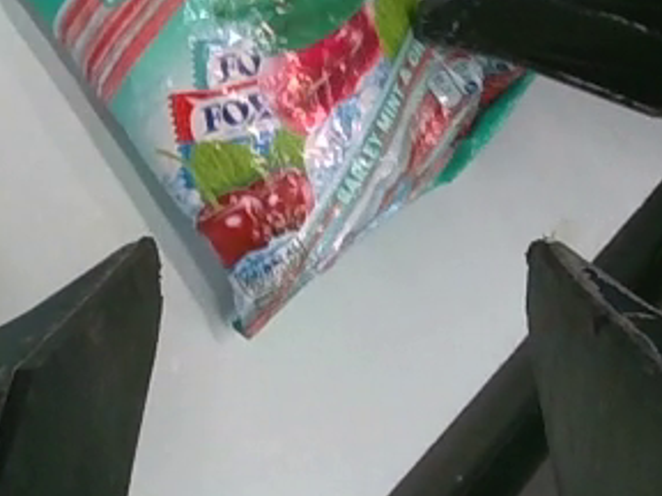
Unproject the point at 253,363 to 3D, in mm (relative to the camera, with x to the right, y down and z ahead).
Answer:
(-23, 34, 272)

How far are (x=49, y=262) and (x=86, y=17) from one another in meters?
0.066

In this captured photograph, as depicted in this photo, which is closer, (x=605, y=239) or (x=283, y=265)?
(x=283, y=265)

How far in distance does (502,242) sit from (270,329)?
100 mm

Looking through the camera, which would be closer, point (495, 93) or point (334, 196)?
point (334, 196)

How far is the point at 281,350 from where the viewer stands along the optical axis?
277mm

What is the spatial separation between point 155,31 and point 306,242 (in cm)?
7.2

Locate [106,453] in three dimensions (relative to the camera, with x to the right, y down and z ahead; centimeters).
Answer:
(-2.9, 2.7, 12.2)

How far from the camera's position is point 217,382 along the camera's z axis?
0.265m

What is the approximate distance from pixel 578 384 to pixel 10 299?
6.55 inches

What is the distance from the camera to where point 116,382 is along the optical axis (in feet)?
0.414

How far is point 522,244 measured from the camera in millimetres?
333

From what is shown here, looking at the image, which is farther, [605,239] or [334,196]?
[605,239]

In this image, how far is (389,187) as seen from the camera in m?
0.269

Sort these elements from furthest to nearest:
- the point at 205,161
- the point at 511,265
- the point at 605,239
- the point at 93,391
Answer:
the point at 605,239, the point at 511,265, the point at 205,161, the point at 93,391

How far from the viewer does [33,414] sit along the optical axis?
95 mm

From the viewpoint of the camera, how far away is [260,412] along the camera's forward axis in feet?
0.889

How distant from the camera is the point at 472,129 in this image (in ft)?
0.947

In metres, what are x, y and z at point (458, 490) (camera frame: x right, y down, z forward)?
(0.042, 0.080, 0.306)

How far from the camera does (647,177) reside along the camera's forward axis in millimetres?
372

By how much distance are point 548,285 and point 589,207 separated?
9.06 inches

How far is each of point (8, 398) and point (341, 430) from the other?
0.203m

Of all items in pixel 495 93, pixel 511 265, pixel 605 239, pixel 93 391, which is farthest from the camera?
pixel 605 239
